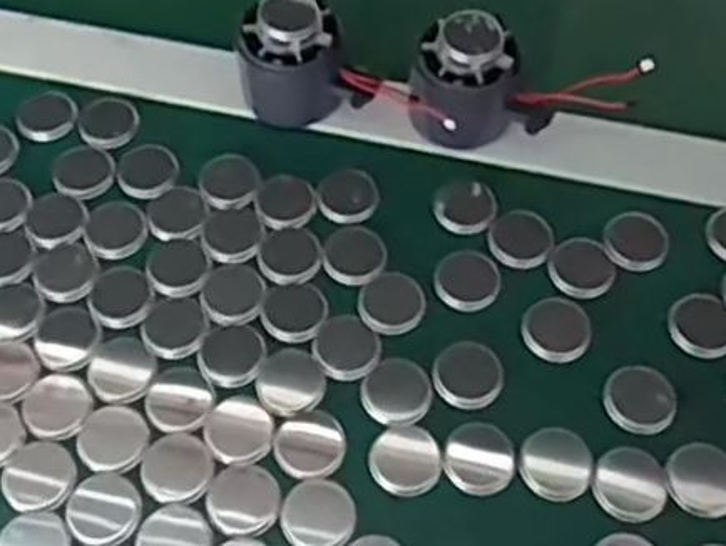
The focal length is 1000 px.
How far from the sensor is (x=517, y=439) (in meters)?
0.43

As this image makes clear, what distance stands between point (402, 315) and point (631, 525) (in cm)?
13.4

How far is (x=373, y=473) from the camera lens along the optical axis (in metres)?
0.43

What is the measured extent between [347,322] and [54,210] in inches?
6.27

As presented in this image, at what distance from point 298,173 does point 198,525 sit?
0.603 feet

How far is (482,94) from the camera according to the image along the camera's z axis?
1.579 ft

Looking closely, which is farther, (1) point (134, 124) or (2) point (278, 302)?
(1) point (134, 124)

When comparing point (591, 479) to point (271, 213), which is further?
point (271, 213)

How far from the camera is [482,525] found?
1.385 feet

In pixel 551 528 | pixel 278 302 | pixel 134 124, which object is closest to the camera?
pixel 551 528

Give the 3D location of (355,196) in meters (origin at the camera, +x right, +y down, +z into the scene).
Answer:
(-0.004, -0.038, 0.500)

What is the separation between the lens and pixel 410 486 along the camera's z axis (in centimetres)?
42.9

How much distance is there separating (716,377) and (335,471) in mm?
176

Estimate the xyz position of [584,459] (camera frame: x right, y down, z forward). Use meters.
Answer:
(0.095, 0.080, 0.431)

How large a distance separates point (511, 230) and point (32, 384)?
9.30 inches

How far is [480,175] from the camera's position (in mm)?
507

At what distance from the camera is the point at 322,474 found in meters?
0.42

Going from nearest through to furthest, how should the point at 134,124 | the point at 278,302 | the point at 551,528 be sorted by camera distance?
1. the point at 551,528
2. the point at 278,302
3. the point at 134,124

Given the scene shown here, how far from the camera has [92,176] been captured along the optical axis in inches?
19.90

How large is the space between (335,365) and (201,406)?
63 mm

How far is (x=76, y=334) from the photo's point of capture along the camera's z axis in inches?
18.16

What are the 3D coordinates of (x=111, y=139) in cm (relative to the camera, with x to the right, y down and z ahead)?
(-13.2, -7.0, 51.8)

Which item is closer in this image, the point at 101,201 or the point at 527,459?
the point at 527,459
